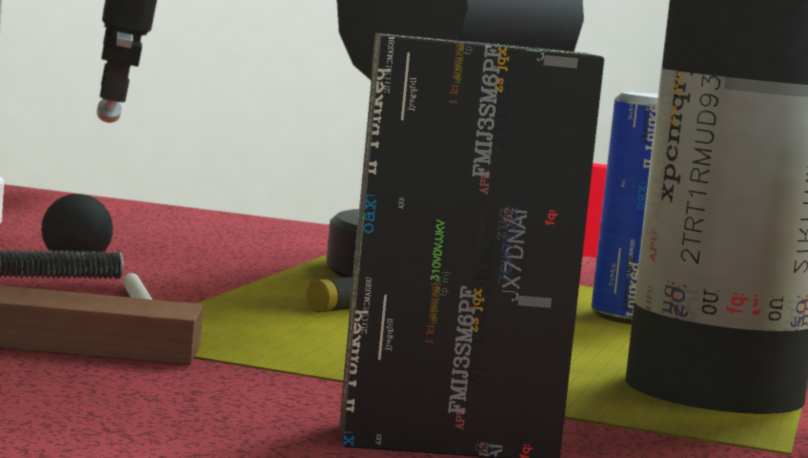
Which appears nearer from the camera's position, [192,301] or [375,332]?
[375,332]

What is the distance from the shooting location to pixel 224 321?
0.874m

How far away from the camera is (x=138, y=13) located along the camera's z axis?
123.3 cm

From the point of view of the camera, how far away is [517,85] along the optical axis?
0.641 m

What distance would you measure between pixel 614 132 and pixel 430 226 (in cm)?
35.3

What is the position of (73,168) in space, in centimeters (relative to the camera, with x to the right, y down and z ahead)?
(-83.6, -15.3, 419.9)

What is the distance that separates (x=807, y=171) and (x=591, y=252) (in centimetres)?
223.0

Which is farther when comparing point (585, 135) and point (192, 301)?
point (192, 301)

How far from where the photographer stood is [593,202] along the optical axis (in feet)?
9.780

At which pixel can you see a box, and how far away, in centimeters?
(469, 247), 64.9 centimeters

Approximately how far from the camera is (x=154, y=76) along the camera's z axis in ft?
14.008

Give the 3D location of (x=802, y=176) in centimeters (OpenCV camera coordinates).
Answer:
(18.4, -2.4, 76.7)

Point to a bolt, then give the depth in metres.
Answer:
(61, 264), 0.923 metres

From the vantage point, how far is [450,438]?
2.164ft

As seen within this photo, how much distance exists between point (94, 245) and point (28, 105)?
10.580 ft

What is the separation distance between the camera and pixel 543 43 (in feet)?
3.410

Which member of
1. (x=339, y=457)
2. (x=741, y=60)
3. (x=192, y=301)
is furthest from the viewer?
(x=192, y=301)

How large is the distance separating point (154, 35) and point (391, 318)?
3694 millimetres

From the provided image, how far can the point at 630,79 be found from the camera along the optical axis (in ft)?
16.625
